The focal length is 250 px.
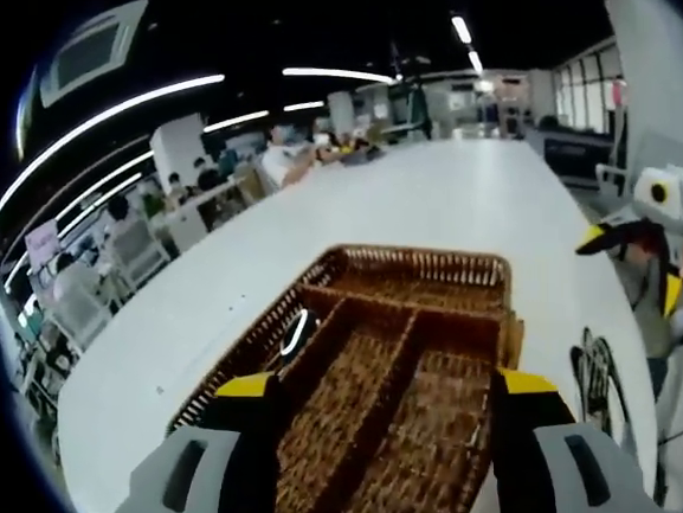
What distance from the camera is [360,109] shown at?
4.80 meters

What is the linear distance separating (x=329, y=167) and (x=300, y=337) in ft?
4.17

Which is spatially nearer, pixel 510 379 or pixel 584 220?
pixel 510 379

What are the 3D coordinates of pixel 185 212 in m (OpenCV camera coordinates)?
(-1.630, -0.463, 2.214)

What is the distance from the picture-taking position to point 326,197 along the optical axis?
2.750 ft

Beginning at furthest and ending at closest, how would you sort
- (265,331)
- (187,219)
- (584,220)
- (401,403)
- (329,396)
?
(187,219), (584,220), (265,331), (329,396), (401,403)

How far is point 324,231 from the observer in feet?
1.89

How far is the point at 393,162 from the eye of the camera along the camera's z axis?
1.09 m

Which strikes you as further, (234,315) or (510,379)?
(234,315)

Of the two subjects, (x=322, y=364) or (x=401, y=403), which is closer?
(x=401, y=403)

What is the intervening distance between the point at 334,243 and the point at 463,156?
80.0 centimetres

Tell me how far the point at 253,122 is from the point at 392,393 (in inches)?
182.45

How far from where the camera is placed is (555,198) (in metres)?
0.43

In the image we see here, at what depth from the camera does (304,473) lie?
0.15 m

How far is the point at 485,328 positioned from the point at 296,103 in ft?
16.46

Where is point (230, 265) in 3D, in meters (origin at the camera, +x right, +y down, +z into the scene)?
(-0.271, 0.020, 0.569)

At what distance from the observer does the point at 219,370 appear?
0.23 metres

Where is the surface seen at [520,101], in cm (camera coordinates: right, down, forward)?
(330.9, -313.2, 326.7)

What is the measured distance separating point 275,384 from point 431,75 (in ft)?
18.30

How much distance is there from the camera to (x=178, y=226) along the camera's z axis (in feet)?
7.12

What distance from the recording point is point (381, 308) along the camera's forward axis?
0.26 m

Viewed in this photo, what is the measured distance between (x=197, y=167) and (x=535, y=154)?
4093 millimetres

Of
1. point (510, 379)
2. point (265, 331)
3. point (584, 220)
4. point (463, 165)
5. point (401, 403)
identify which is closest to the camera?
point (510, 379)
